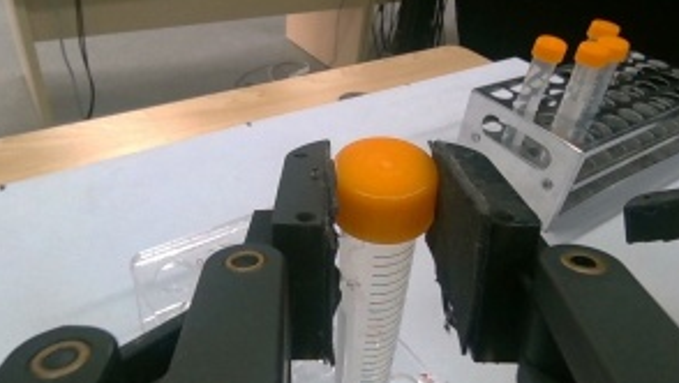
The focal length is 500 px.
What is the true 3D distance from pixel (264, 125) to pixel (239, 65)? Estimated: 180.0 cm.
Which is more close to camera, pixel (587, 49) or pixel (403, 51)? Pixel (587, 49) is nearer the lens.
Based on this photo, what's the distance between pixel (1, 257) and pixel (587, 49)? The distance is about 40.2 cm.
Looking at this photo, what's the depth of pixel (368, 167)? Roughly 8.7 cm.
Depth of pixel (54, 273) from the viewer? It's roughly 29.8 cm from the lens.
